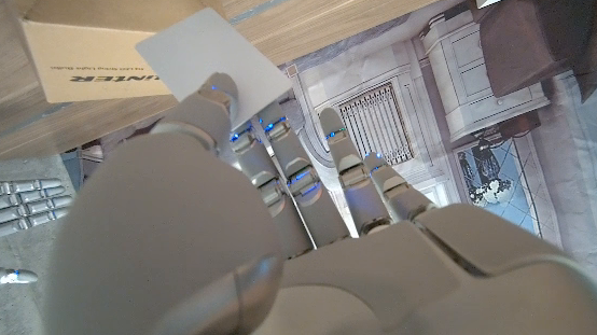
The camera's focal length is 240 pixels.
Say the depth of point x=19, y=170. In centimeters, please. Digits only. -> 78.7
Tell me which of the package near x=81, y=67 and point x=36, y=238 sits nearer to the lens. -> package near x=81, y=67
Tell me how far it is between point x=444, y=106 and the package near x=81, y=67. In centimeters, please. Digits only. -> 66.8
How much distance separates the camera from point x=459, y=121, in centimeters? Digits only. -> 58.3
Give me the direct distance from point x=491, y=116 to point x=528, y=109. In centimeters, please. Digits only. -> 7.4
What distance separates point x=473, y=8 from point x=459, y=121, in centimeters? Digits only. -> 23.4
